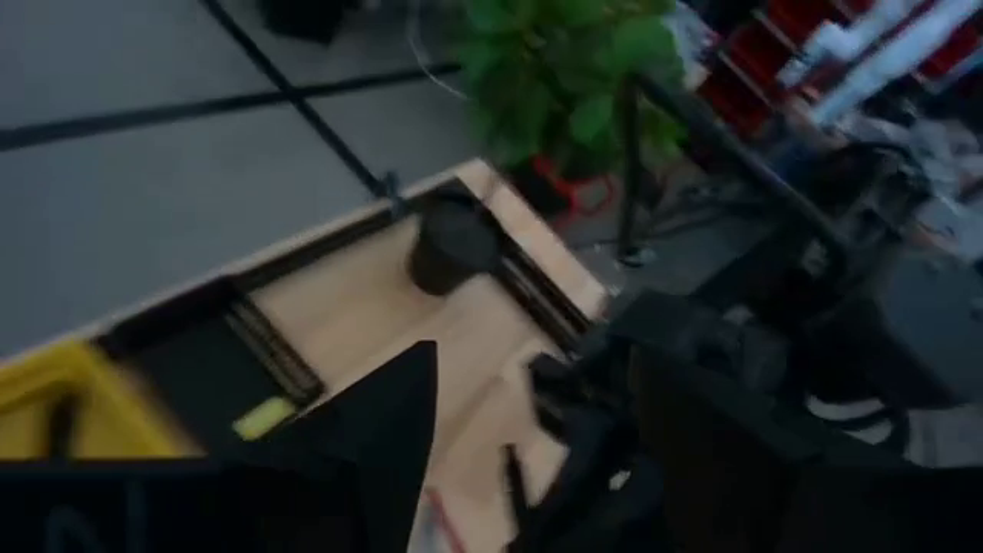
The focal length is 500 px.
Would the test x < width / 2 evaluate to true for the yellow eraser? yes
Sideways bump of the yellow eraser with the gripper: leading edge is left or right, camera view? left
